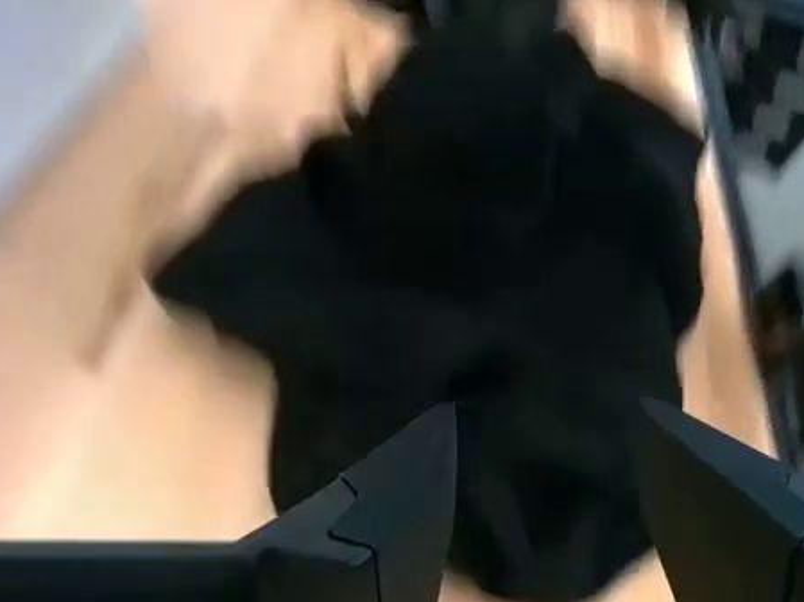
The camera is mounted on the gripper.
How far is the black cloth @ (x=500, y=269) beyond where the jaws currently end, along the gripper axis? About 20.2 centimetres along the axis.
Estimate how far the black cloth @ (x=500, y=269) sits to the left or right of the gripper tips. Estimate: 0.4 centimetres to the left.
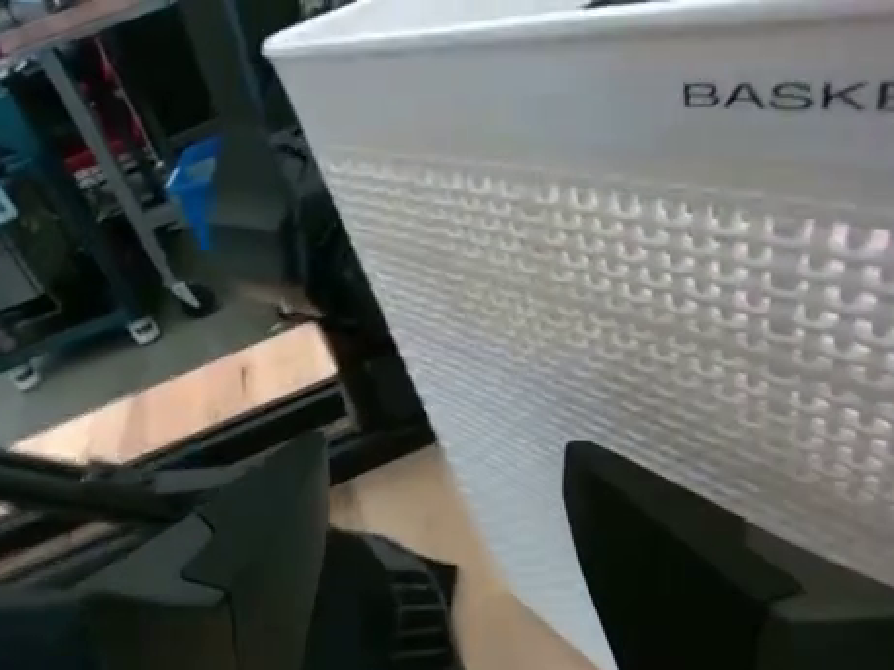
Estimate how far the white bin @ (x=682, y=293) sits to the left or right of the gripper tips. Estimate: 3.6 centimetres to the right.
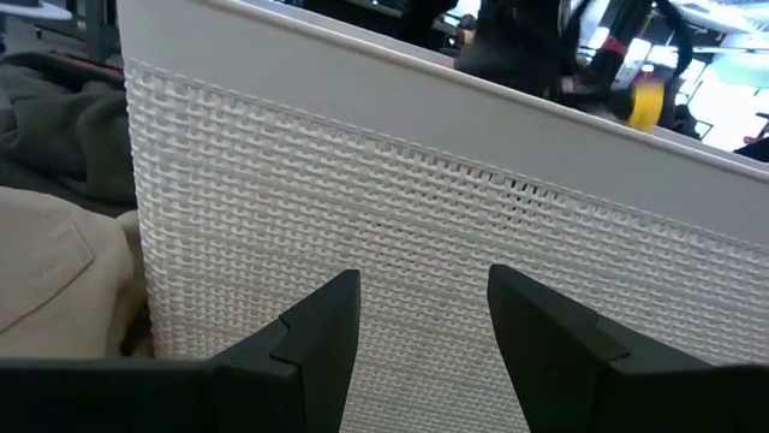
Estimate how far the tan garment @ (x=54, y=277) sits to the left or right of the gripper tips. Estimate: 12.8 centimetres to the left.
